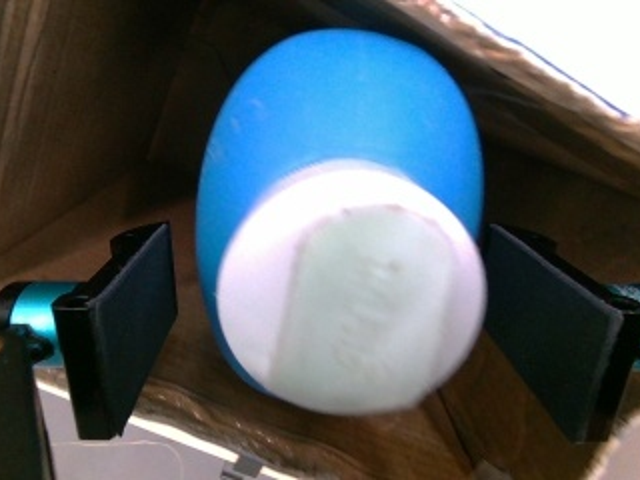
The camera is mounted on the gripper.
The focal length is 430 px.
The camera sees the surface at (549,171) at a depth of 16.2cm.
Measured point to point, the surface at (549,171) and the surface at (335,45) are 11.7cm apart.
The straight-line distance between the surface at (569,453) and the surface at (495,373) is 3.6cm.
The surface at (495,373) sits 14.9cm from the camera.
